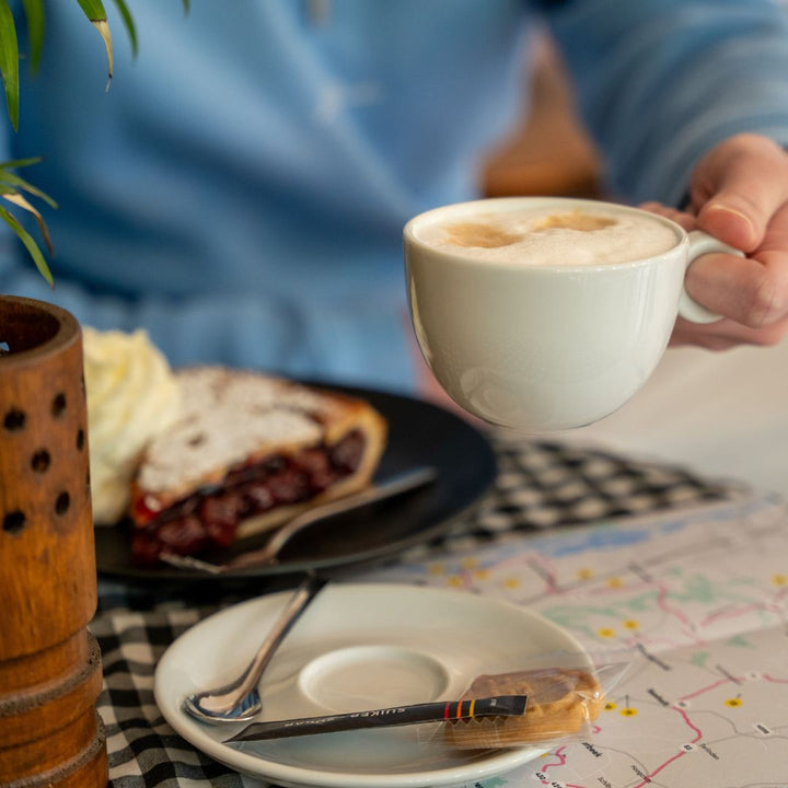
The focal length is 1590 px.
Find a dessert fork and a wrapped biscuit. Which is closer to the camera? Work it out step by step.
Dessert fork: pixel (309, 520), depth ~ 70.0 cm
Wrapped biscuit: pixel (542, 711), depth ~ 50.3 cm
Compare the depths: 50.3 < 70.0
Closer to the camera: wrapped biscuit
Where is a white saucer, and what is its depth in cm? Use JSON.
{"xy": [361, 675], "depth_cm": 55.8}
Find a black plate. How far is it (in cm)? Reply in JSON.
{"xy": [364, 526], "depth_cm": 70.0}
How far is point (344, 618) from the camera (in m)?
0.60
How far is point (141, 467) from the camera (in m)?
0.73
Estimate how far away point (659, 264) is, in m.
0.50
